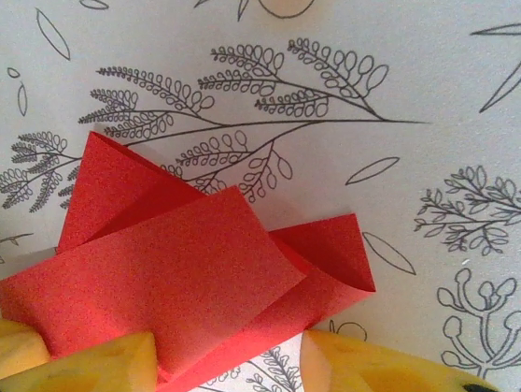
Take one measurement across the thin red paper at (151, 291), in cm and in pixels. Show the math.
True size ~ 4.1 cm
Opposite edges: (126, 229), (184, 371)
Size in the image = sqrt((184 - 126)**2 + (371 - 229)**2) = 153 px
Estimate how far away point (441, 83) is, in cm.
6.5
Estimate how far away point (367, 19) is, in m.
0.066
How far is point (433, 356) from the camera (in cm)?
8.3
